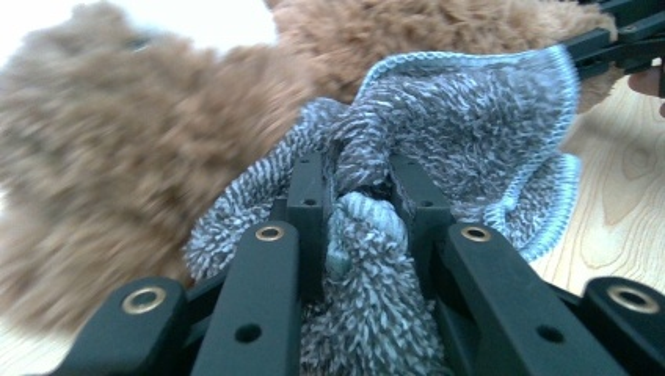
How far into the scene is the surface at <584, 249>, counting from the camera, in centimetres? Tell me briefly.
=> The estimated depth of the surface at <584, 249> from the camera is 20.3 cm.
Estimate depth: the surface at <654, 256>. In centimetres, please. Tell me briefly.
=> The z-distance from the camera to the surface at <654, 256> is 20.6 cm.
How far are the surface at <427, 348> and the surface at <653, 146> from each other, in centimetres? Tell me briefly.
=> Taking depth into account, the surface at <427, 348> and the surface at <653, 146> are 32.2 cm apart.
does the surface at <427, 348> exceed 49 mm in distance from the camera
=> yes
